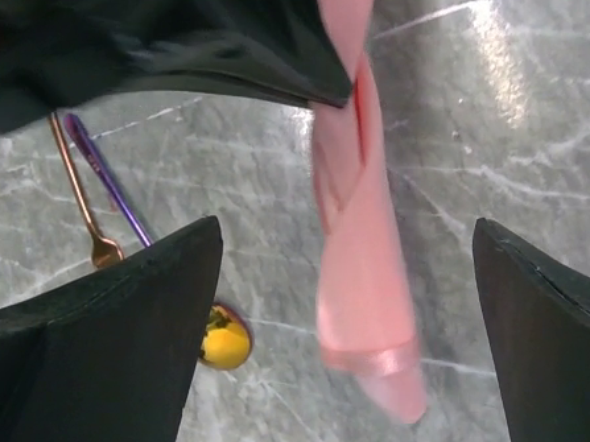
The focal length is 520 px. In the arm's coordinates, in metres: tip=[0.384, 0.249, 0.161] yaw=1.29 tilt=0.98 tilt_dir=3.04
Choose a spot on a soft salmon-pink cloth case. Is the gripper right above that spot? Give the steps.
Soft salmon-pink cloth case: at (366, 309)
Going straight down, the gripper lands at: (373, 227)
Offset right in the image ≈ -0.002 m
Offset up in the image ≈ -0.028 m
Image right, in the arm's axes = (cos(yaw), sin(yaw)) = (cos(1.29), sin(1.29)) = (0.277, 0.961)
Image up, in the arm's axes = (-sin(yaw), cos(yaw)) = (-0.961, 0.277)
Move = offset right × image right + offset up × image up = -0.002 × (0.277, 0.961) + (-0.028) × (-0.961, 0.277) = (0.026, -0.010) m
Goal = tip + move = (0.384, 0.249) + (0.026, -0.010) = (0.410, 0.239) m
Length of the move = √(0.026² + (-0.010)²) = 0.028 m
Lined up (within 0.02 m)? 0.028 ≥ 0.02, so no
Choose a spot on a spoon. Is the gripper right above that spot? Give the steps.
Spoon: at (102, 248)
Going straight down, the gripper lands at: (373, 227)
Offset right in the image ≈ -0.215 m
Offset up in the image ≈ -0.019 m
Image right, in the arm's axes = (cos(yaw), sin(yaw)) = (cos(1.29), sin(1.29)) = (0.277, 0.961)
Image up, in the arm's axes = (-sin(yaw), cos(yaw)) = (-0.961, 0.277)
Move = offset right × image right + offset up × image up = -0.215 × (0.277, 0.961) + (-0.019) × (-0.961, 0.277) = (-0.041, -0.212) m
Goal = tip + move = (0.384, 0.249) + (-0.041, -0.212) = (0.343, 0.037) m
Length of the move = √((-0.041)² + (-0.212)²) = 0.216 m
Lined up (within 0.02 m)? 0.216 ≥ 0.02, so no
